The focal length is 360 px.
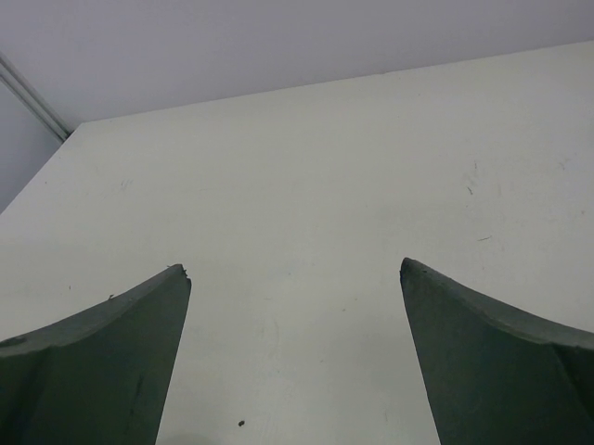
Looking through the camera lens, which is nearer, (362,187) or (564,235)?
(564,235)

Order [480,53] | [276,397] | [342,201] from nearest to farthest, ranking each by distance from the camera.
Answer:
[276,397]
[342,201]
[480,53]

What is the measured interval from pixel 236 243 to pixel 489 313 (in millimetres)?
389

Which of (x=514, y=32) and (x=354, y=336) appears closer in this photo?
(x=354, y=336)

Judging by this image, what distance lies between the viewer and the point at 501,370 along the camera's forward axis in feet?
0.250

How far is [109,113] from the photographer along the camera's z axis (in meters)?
0.807

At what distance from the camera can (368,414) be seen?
293 mm

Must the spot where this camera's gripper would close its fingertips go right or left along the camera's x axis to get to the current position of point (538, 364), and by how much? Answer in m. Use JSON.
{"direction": "right", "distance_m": 0.045}

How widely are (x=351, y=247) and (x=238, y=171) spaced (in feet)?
0.777

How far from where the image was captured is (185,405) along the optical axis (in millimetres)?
341

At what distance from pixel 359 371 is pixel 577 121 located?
39.1cm

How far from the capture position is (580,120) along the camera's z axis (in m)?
0.427

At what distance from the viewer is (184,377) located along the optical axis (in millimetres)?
359

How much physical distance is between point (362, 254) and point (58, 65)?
0.746 m

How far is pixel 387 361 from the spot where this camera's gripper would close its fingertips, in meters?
0.209

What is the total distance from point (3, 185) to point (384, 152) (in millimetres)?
778

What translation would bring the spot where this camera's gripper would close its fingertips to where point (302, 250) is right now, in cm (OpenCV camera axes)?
(0.6, 0.9, 27.0)

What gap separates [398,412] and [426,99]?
1.417 ft

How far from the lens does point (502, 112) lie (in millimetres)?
471

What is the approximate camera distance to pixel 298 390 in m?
0.321

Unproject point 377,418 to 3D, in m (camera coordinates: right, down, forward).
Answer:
(0.064, 0.154, 0.290)

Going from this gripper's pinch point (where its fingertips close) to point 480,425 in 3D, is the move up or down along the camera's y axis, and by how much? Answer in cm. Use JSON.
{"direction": "down", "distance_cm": 3.0}

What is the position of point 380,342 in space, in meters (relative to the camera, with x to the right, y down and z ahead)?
(0.075, 0.104, 0.327)

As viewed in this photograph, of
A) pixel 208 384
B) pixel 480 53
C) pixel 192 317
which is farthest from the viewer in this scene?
pixel 480 53

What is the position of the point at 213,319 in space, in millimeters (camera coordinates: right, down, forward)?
(-92, 100, 393)

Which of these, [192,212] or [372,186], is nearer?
[372,186]

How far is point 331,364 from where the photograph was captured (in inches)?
12.87
